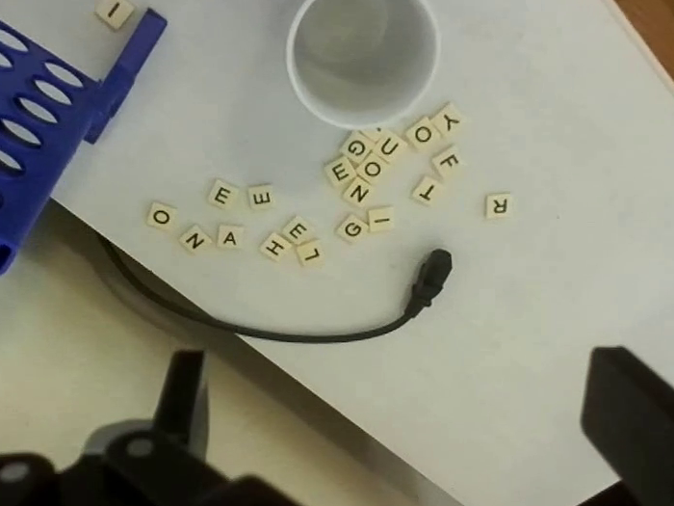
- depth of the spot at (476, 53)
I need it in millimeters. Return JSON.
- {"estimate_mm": 483}
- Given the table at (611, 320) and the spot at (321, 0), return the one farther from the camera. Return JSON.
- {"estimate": "table at (611, 320)"}
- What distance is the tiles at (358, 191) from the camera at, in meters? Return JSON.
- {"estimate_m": 0.521}
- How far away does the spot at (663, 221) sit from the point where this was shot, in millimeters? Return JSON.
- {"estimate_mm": 565}
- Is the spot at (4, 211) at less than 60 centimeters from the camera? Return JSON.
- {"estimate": true}
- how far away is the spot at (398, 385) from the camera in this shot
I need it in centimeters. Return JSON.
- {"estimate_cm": 62.7}
